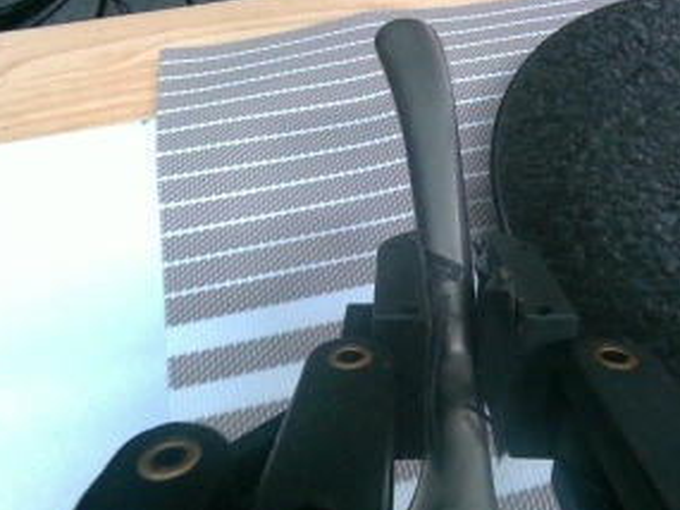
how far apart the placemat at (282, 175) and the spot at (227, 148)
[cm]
2.7 cm

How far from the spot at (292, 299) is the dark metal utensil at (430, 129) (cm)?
9.4 cm

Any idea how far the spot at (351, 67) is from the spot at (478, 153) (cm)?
7.5 cm

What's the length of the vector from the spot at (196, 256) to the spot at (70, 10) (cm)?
133.0 cm

